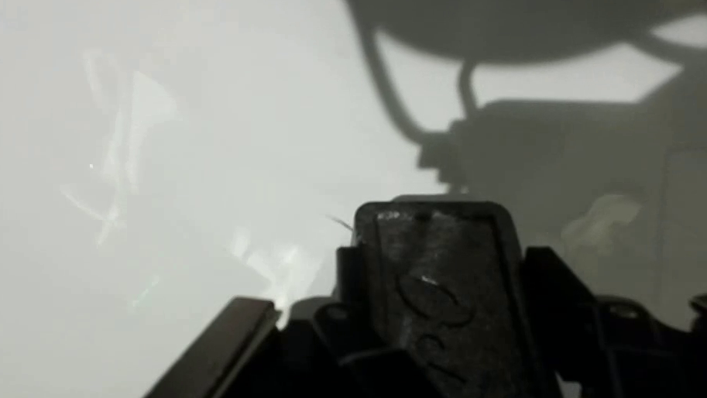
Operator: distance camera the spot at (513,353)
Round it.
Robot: 0.15 meters.
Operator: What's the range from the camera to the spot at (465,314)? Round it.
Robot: 0.15 meters.
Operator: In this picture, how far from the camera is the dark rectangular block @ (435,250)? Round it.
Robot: 0.16 meters.
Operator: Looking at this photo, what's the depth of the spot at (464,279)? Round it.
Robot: 0.16 meters.
